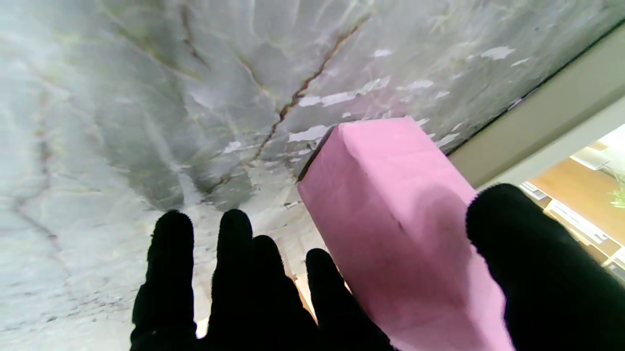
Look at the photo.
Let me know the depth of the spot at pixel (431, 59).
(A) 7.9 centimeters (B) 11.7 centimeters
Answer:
B
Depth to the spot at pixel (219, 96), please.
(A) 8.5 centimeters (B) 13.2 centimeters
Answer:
A
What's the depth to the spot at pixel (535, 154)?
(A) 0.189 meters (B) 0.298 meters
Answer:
A
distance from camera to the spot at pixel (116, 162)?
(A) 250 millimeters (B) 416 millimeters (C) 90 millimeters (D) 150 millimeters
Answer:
C
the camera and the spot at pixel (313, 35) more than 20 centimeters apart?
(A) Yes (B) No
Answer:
B
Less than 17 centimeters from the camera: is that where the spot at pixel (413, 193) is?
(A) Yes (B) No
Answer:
A
